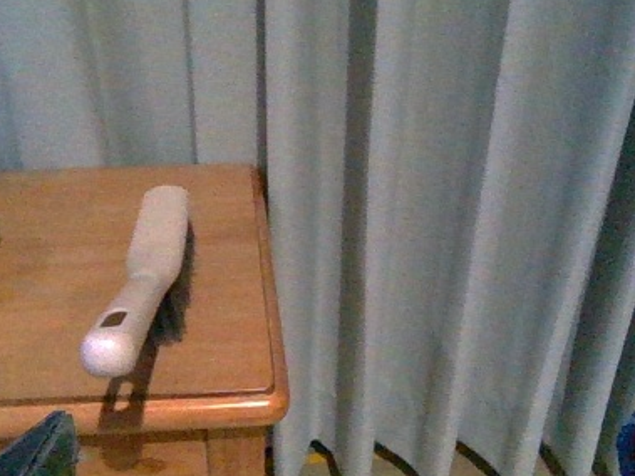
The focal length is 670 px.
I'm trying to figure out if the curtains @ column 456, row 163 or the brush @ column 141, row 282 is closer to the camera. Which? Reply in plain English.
Looking at the curtains @ column 456, row 163 and the brush @ column 141, row 282, what sits nearer the lens is the brush.
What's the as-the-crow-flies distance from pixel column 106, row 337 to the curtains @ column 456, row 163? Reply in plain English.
The straight-line distance between pixel column 106, row 337 and the curtains @ column 456, row 163 is 58.8cm.
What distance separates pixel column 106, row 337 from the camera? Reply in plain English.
The distance from the camera to pixel column 106, row 337 is 30.6cm.
